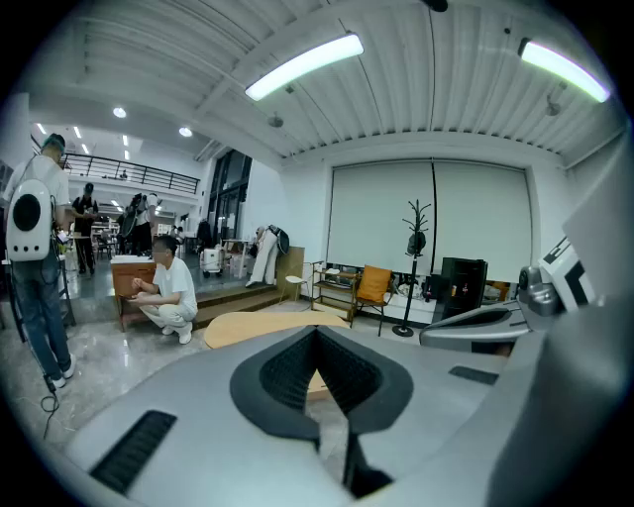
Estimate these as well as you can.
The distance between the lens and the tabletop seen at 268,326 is 0.983 m.
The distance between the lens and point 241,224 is 4.093 m.
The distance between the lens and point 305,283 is 2.773 m.
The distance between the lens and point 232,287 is 2.362 m.
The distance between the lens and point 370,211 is 2.369 m.
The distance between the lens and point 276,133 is 2.108 m.
